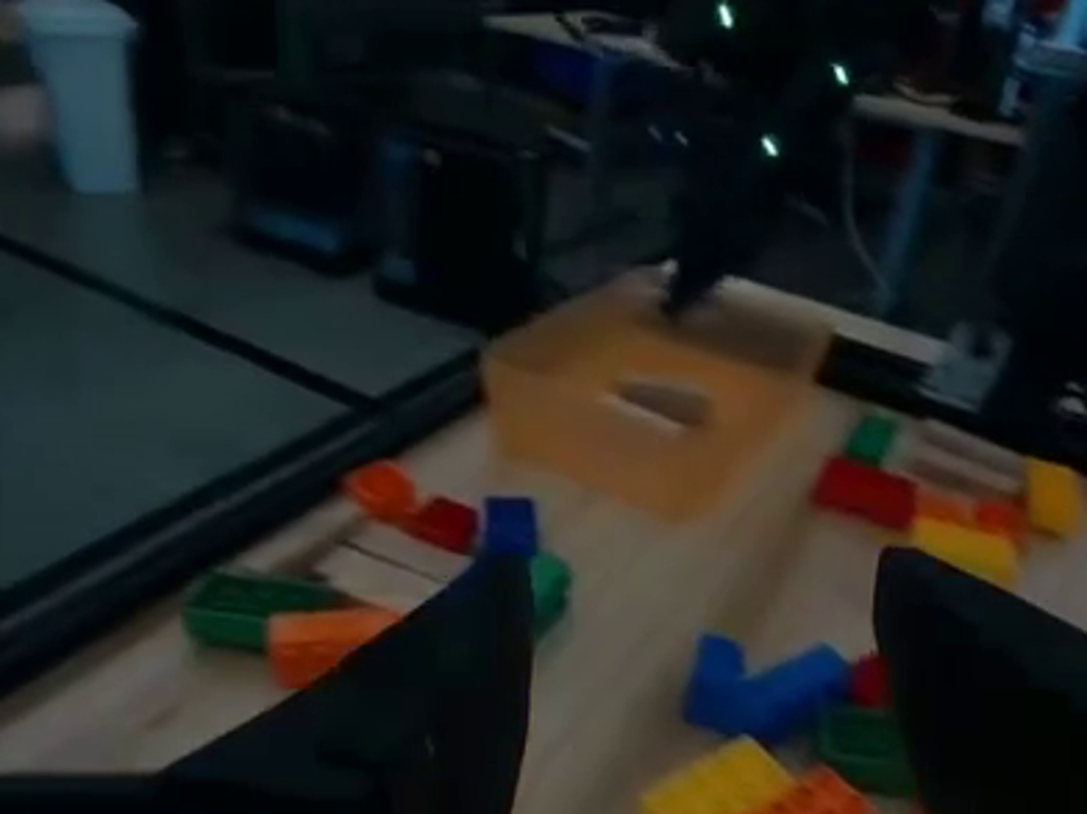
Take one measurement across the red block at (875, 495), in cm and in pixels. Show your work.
Actual size ≈ 6.5 cm
Edges: (820, 478), (913, 507)
Size in the image = √((913 − 820)² + (507 − 478)²) = 97 px
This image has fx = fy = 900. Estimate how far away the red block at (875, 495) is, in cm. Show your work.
Depth = focal length × actual size ÷ size in the image = 900 × 6.5 ÷ 97 = 60.3 cm
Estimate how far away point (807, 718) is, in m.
0.445
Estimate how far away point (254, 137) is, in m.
2.827
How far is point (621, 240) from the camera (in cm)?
345.2
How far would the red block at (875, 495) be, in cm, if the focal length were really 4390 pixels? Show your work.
Depth = focal length × actual size ÷ size in the image = 4390 × 6.5 ÷ 97 = 294.2 cm
